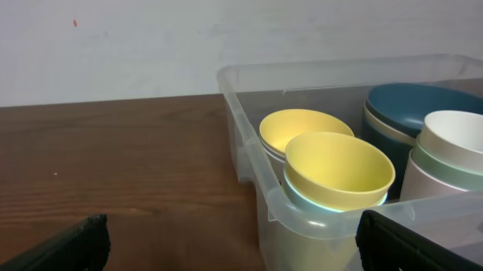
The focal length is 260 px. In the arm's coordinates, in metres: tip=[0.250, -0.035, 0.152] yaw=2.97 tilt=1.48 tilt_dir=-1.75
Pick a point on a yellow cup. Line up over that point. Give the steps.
Yellow cup: pixel (339, 169)
Spot straight below the gripper: below the image
Offset right in the image ≈ 0.096 m
Offset up in the image ≈ 0.108 m
Image right, in the arm's axes = (cos(yaw), sin(yaw)) = (cos(2.97), sin(2.97)) = (-0.985, 0.171)
Image up, in the arm's axes = (-sin(yaw), cos(yaw)) = (-0.171, -0.985)
Move = offset right · image right + offset up · image up = 0.096 · (-0.985, 0.171) + 0.108 · (-0.171, -0.985) = (-0.113, -0.090) m
New position = tip + move = (0.250, -0.035) + (-0.113, -0.090) = (0.137, -0.125) m
Length of the move = √((-0.113)² + (-0.090)²) = 0.144 m
Lined up to begin with (within 0.02 m)? 0.144 ≥ 0.02, so no
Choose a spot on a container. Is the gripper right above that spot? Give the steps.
Container: pixel (307, 245)
Spot straight below the gripper: below the image
Offset right in the image ≈ 0.057 m
Offset up in the image ≈ 0.048 m
Image right, in the arm's axes = (cos(yaw), sin(yaw)) = (cos(2.97), sin(2.97)) = (-0.985, 0.171)
Image up, in the arm's axes = (-sin(yaw), cos(yaw)) = (-0.171, -0.985)
Move = offset right · image right + offset up · image up = 0.057 · (-0.985, 0.171) + 0.048 · (-0.171, -0.985) = (-0.064, -0.038) m
New position = tip + move = (0.250, -0.035) + (-0.064, -0.038) = (0.186, -0.073) m
Length of the move = √((-0.064)² + (-0.038)²) = 0.074 m
Lined up (within 0.02 m)? 0.074 ≥ 0.02, so no
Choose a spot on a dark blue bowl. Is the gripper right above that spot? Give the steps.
Dark blue bowl: pixel (399, 102)
Spot straight below the gripper: below the image
Offset right in the image ≈ 0.270 m
Offset up in the image ≈ 0.308 m
Image right, in the arm's axes = (cos(yaw), sin(yaw)) = (cos(2.97), sin(2.97)) = (-0.985, 0.171)
Image up, in the arm's axes = (-sin(yaw), cos(yaw)) = (-0.171, -0.985)
Move = offset right · image right + offset up · image up = 0.270 · (-0.985, 0.171) + 0.308 · (-0.171, -0.985) = (-0.319, -0.257) m
New position = tip + move = (0.250, -0.035) + (-0.319, -0.257) = (-0.069, -0.292) m
Length of the move = √((-0.319)² + (-0.257)²) = 0.410 m
Lined up (within 0.02 m)? 0.410 ≥ 0.02, so no
